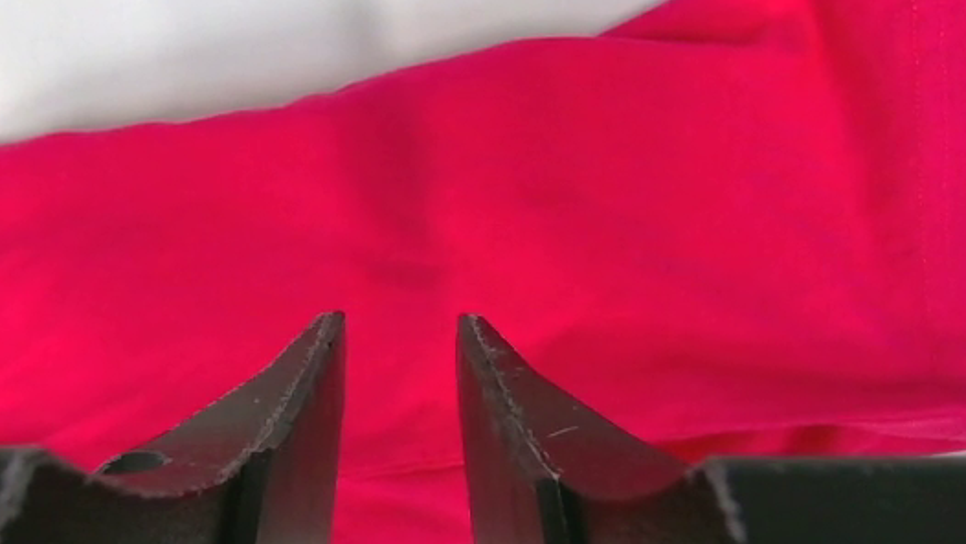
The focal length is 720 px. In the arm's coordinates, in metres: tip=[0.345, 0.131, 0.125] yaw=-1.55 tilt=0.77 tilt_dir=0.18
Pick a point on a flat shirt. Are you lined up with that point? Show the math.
Flat shirt: at (415, 206)
Spot straight below the gripper: (447, 259)
Offset right in the picture ~ -0.012 m
Offset up in the picture ~ 0.017 m
Picture right, in the arm's axes = (cos(yaw), sin(yaw)) = (cos(-1.55), sin(-1.55)) = (0.021, -1.000)
Picture up, in the arm's axes = (-sin(yaw), cos(yaw)) = (1.000, 0.021)
Move = offset right * picture right + offset up * picture up = -0.012 * (0.021, -1.000) + 0.017 * (1.000, 0.021) = (0.017, 0.012) m
Goal = tip + move = (0.345, 0.131) + (0.017, 0.012) = (0.362, 0.143) m
Distance to move = sqrt(0.017**2 + 0.012**2) = 0.021 m
Lined up (within 0.02 m)? 0.021 >= 0.02, so no
